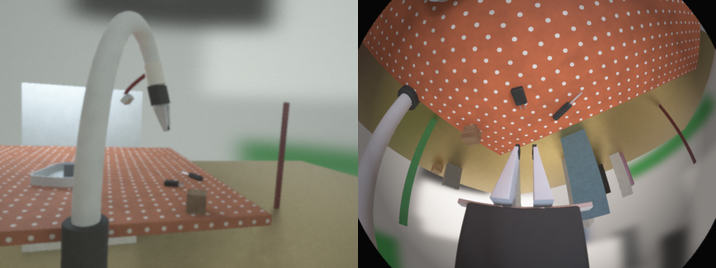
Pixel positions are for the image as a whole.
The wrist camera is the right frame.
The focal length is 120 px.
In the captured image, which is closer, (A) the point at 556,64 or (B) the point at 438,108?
(A) the point at 556,64

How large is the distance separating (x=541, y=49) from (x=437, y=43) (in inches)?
9.29

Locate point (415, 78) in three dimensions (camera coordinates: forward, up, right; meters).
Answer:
(0.192, 0.155, -0.338)

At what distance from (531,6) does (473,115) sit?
1.055ft

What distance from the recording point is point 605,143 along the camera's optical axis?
2.22m

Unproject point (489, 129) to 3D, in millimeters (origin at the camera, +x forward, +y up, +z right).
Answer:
(392, 14, -159)

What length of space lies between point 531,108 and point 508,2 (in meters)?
0.27

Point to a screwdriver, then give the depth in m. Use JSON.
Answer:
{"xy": [564, 109], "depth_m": 0.325}

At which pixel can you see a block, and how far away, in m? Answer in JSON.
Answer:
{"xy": [471, 134], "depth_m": 0.335}

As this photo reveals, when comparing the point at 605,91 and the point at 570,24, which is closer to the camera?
the point at 570,24

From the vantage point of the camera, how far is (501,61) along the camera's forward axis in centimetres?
22.5

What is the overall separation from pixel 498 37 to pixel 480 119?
24.5 centimetres

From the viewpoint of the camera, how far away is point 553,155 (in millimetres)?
2361

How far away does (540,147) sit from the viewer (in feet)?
6.92

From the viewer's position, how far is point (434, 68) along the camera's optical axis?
0.638 ft

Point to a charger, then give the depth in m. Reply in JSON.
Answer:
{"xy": [519, 96], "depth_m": 0.284}

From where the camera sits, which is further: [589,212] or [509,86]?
[589,212]

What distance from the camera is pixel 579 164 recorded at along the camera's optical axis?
5.085 feet

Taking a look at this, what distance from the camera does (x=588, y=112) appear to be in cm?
36.8

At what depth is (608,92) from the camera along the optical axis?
12.06 inches
